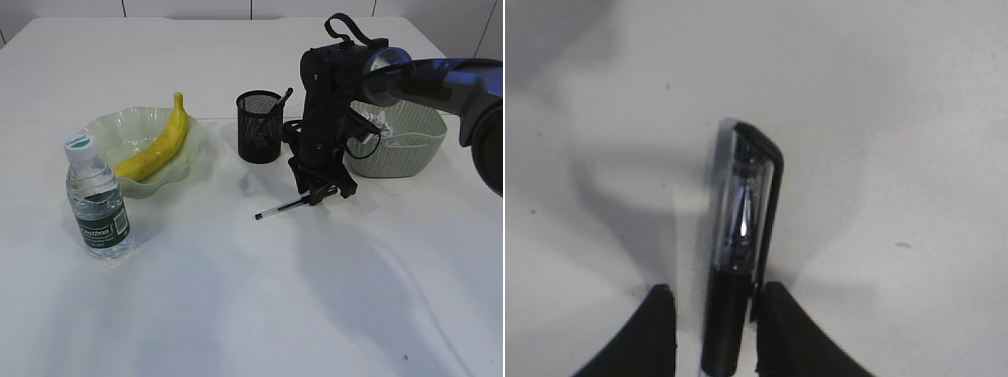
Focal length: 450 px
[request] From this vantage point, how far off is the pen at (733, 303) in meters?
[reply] 0.117 m.
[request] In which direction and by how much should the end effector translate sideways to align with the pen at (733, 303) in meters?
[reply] Right by 0.005 m.
